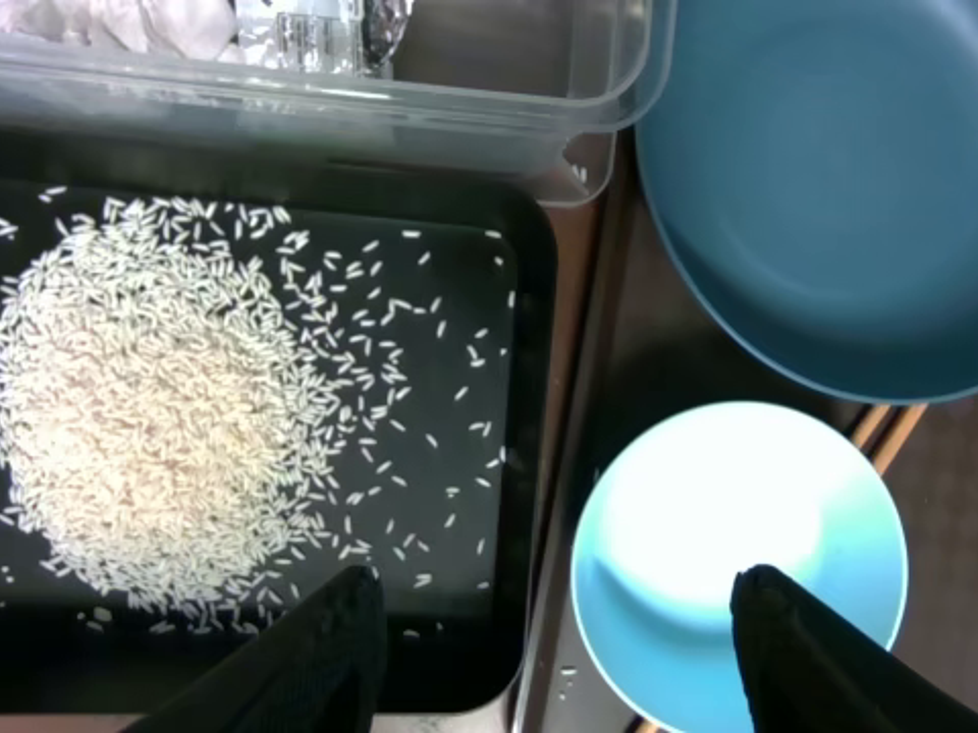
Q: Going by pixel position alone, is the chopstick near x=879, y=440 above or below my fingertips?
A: Above.
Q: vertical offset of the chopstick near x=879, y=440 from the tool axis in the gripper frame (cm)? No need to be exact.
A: down: 9
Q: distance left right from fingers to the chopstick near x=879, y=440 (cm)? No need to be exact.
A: right: 14
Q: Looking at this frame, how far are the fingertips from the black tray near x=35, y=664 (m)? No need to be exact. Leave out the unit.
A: 0.25
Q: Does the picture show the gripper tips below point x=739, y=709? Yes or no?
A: No.
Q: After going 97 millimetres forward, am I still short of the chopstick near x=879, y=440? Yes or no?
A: Yes.
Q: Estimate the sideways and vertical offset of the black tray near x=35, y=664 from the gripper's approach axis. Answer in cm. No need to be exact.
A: left: 19, down: 13
